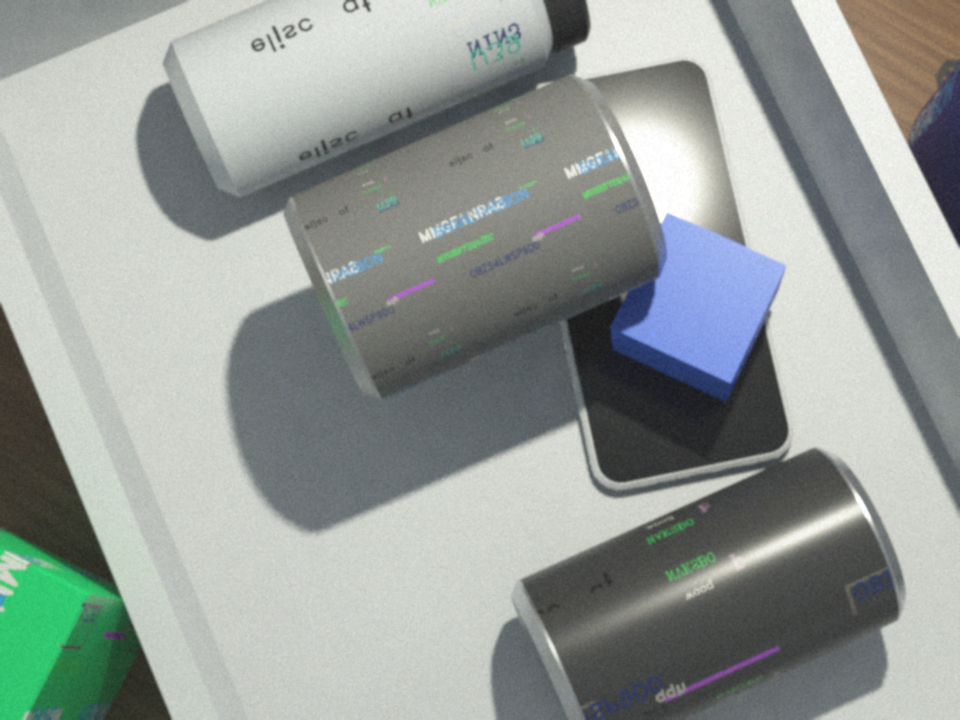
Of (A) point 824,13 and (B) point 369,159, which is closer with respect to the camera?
(A) point 824,13

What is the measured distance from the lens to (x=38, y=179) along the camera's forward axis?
0.70 meters

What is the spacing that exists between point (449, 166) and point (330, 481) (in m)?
0.15

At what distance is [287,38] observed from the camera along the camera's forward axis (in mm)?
644

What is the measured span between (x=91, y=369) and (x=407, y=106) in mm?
146

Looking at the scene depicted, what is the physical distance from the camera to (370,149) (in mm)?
700

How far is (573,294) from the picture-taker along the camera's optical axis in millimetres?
598

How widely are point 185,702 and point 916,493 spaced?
0.28 meters

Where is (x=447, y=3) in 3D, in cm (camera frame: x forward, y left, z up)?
(64.7, 1.1, 12.5)

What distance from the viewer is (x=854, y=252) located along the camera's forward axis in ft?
2.26

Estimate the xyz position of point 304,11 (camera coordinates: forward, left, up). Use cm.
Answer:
(64.8, 6.1, 12.2)

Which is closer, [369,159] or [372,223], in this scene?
[372,223]

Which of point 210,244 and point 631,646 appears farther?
point 210,244

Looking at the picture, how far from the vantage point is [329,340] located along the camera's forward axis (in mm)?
688

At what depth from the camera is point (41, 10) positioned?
662 mm

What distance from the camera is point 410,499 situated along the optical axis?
678 millimetres

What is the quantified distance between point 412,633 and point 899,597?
6.84 inches
